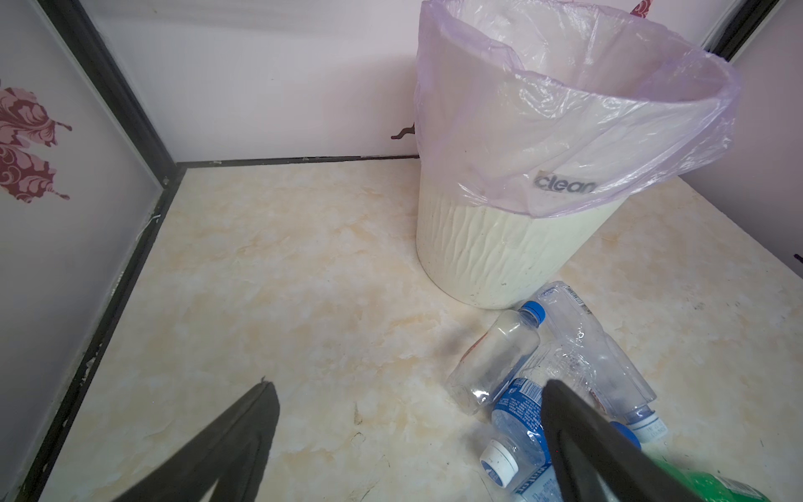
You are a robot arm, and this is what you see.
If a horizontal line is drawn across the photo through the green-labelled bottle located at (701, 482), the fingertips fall above it.
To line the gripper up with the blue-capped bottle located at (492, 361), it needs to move 9.9 centimetres right.
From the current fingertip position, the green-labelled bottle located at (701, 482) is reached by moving 28.4 centimetres right, 22.8 centimetres down and 7.8 centimetres forward.
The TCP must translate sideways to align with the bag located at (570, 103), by 10.7 centimetres right.
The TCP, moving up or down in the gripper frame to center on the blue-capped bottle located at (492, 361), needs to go 16.9 centimetres down.
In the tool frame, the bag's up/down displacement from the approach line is 7.9 centimetres up.
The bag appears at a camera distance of 18.0 centimetres.
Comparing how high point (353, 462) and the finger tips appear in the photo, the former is lower.
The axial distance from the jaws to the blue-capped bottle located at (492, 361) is 16.2 centimetres.
